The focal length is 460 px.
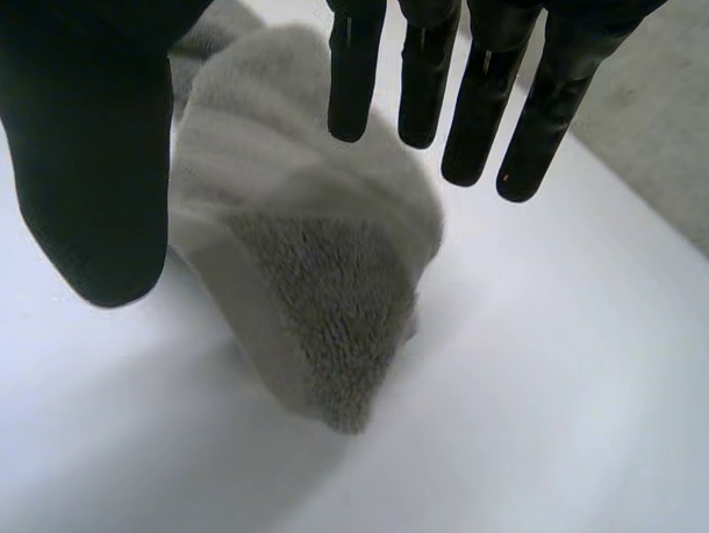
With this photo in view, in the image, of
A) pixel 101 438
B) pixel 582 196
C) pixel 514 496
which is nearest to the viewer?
pixel 101 438

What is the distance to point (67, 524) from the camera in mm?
185

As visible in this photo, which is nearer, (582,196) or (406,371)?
(406,371)

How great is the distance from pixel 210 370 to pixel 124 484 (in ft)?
0.206

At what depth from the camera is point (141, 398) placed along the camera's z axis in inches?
8.50

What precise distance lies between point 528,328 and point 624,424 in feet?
0.305

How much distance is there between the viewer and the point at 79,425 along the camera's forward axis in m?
0.202

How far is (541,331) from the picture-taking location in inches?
13.73

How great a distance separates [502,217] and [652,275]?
0.202m

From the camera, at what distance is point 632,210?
1.862 ft

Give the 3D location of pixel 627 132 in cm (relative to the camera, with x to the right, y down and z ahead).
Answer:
(35.5, -17.5, 59.6)

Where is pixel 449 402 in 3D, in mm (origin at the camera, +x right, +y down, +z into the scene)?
(57, 82, 279)

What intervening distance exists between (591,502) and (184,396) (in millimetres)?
245

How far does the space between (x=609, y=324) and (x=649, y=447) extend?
10.4cm

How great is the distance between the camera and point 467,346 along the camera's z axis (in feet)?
1.013

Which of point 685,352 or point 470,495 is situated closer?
point 470,495

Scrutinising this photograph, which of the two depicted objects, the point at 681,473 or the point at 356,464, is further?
the point at 681,473

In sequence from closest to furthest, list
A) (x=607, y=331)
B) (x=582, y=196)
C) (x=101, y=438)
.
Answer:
(x=101, y=438)
(x=607, y=331)
(x=582, y=196)

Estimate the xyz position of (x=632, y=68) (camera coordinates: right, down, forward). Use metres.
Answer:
(0.348, -0.248, 0.569)

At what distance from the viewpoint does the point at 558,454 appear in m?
0.291

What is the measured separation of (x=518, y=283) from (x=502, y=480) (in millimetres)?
159

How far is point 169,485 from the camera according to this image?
20.4cm

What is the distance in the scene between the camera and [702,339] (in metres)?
0.450
